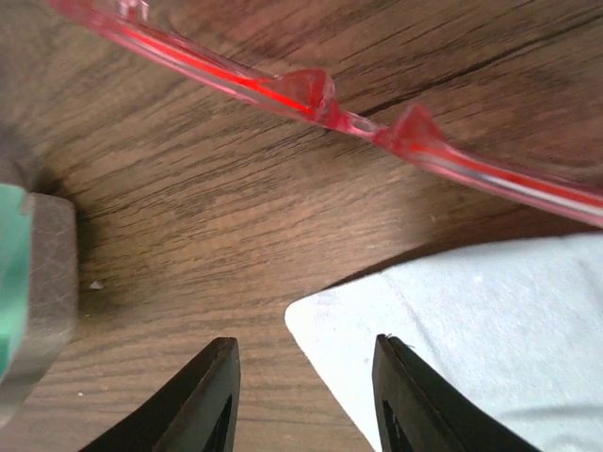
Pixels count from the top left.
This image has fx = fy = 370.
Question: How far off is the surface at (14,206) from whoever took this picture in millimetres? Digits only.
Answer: 159

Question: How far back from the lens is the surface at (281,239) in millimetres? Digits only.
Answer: 134

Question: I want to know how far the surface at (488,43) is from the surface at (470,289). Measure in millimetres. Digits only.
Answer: 70

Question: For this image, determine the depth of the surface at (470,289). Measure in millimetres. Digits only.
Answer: 115

